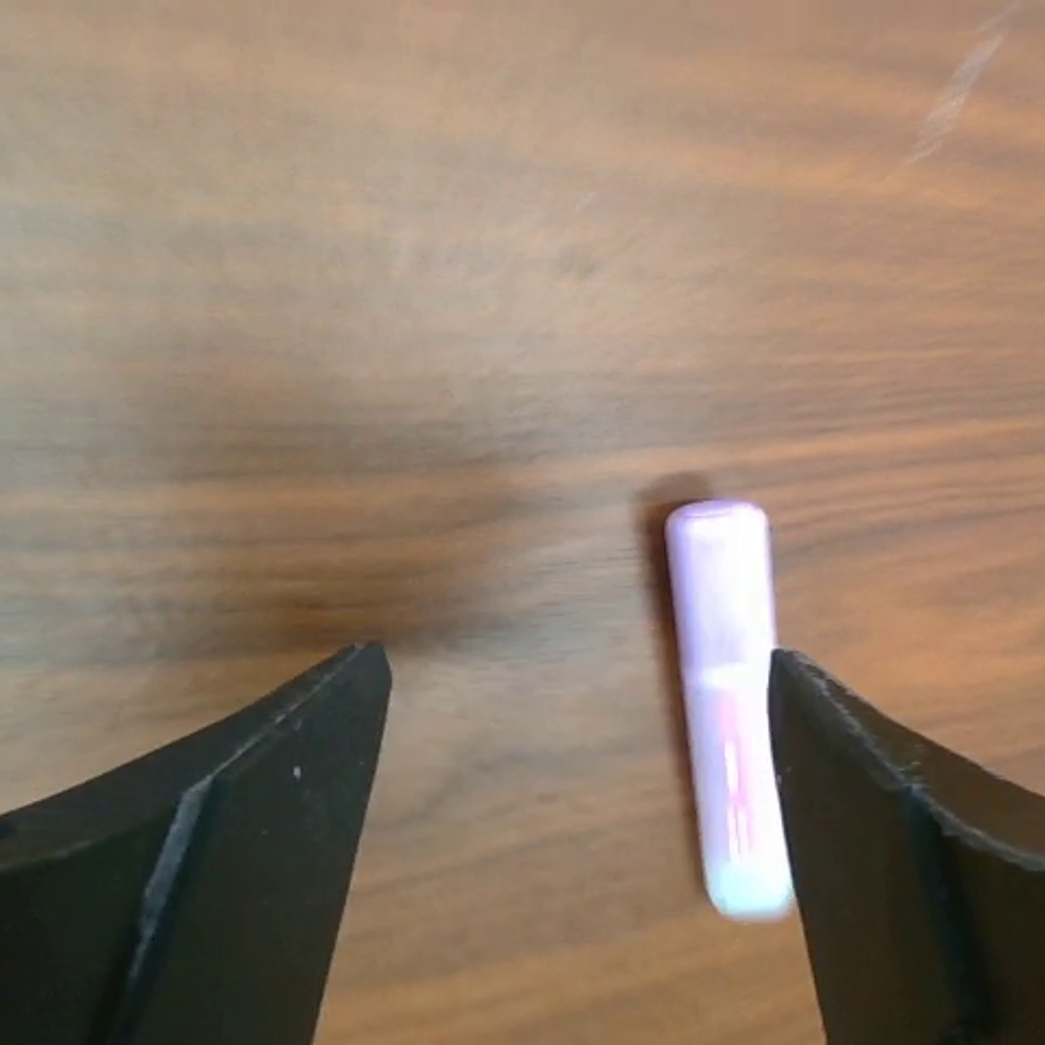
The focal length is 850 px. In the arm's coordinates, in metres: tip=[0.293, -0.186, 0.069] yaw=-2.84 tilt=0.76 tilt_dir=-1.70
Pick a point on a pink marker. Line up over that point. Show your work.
Pink marker: at (717, 538)
Where the gripper would land: (489, 594)
Error right in the picture: about 0.052 m
Error up in the picture: about 0.013 m
Picture right, in the arm's axes = (cos(yaw), sin(yaw)) = (cos(-2.84), sin(-2.84)) = (-0.955, -0.297)
Picture up, in the arm's axes = (-sin(yaw), cos(yaw)) = (0.297, -0.955)
Move = error right * picture right + error up * picture up = 0.052 * (-0.955, -0.297) + 0.013 * (0.297, -0.955) = (-0.046, -0.028) m
New position = tip + move = (0.293, -0.186) + (-0.046, -0.028) = (0.247, -0.214) m
Distance to move = sqrt((-0.046)^2 + (-0.028)^2) = 0.054 m
Already lined up (within 0.02 m)? 0.054 >= 0.02, so no
